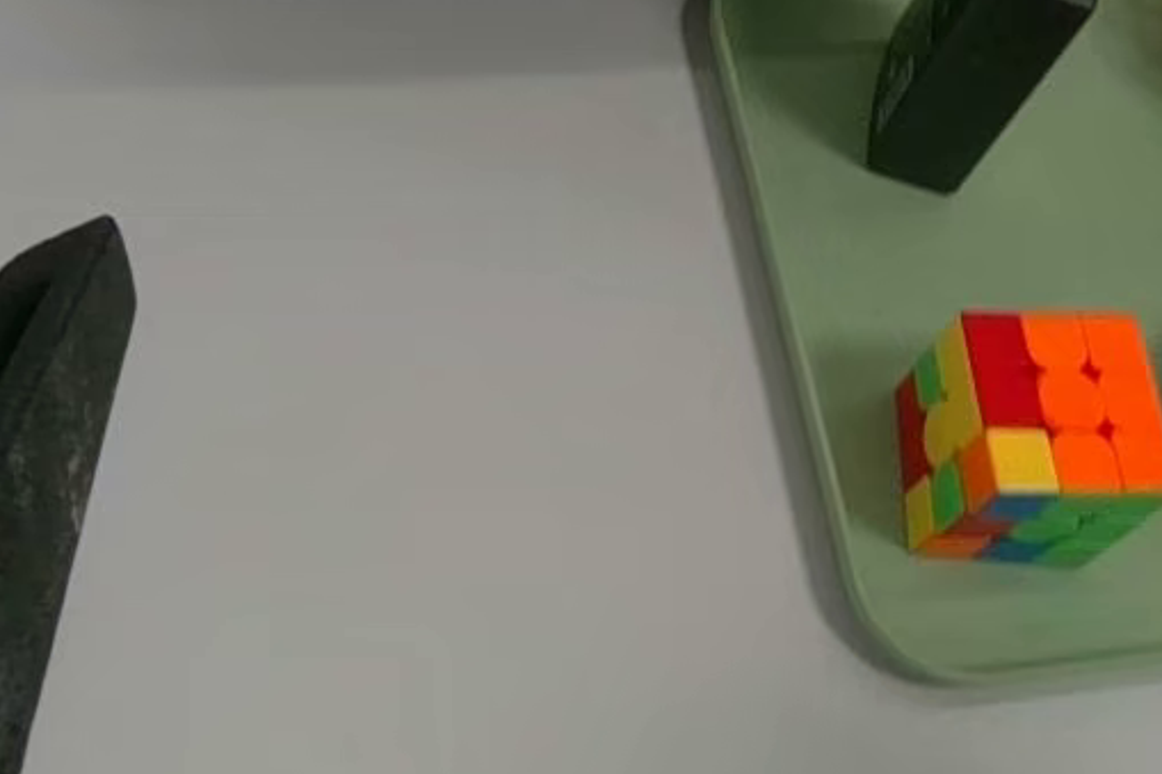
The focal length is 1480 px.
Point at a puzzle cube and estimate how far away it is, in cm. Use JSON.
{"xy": [1033, 428], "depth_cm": 39.5}
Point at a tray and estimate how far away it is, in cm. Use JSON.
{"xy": [1144, 165], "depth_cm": 52.0}
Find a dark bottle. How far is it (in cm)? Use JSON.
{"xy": [1003, 5], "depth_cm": 41.8}
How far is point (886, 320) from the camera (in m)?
0.471
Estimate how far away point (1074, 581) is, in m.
0.437
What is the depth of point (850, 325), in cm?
46.9
